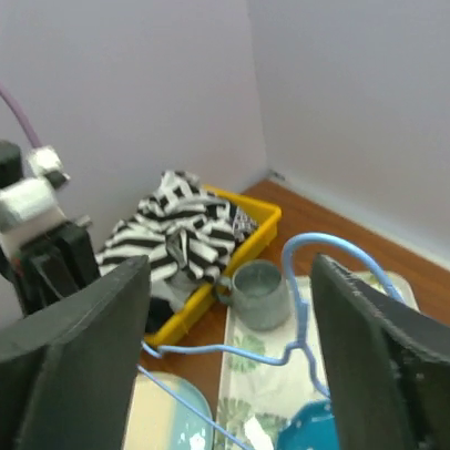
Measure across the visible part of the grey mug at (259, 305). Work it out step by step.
Physical size ≈ 11.2 cm
Edge pixels: (239, 268), (273, 329)
Size in the image = √((273 - 239)² + (329 - 268)²) = 70 px
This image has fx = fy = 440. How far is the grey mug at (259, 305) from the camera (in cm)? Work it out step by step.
Distance = focal length · physical size / size in the image = 440 · 11.2 / 70 = 70.4 cm
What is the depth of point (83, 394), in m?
0.086
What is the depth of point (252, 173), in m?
1.118
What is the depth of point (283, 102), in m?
0.965
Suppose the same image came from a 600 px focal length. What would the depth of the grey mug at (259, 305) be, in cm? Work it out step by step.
Distance = focal length · physical size / size in the image = 600 · 11.2 / 70 = 96.0 cm
